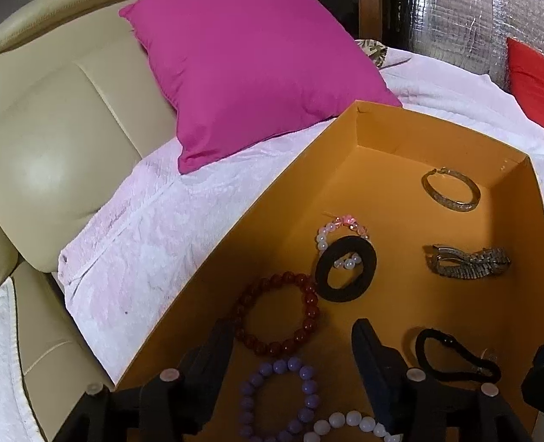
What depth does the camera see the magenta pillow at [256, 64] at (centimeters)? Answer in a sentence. The magenta pillow at [256, 64] lies at roughly 30.1 centimeters from the camera.
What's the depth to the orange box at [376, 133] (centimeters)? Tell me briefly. The orange box at [376, 133] sits 27.1 centimeters from the camera.
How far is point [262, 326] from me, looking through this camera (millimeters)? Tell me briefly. Point [262, 326] has a depth from the camera of 168 millimeters.
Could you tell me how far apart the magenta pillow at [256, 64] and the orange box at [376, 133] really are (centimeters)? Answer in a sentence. Measured point to point, the magenta pillow at [256, 64] and the orange box at [376, 133] are 17.5 centimeters apart.
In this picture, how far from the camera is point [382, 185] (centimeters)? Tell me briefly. The distance between the lens and point [382, 185] is 24.1 centimeters.
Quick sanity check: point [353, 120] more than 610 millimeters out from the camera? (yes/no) no
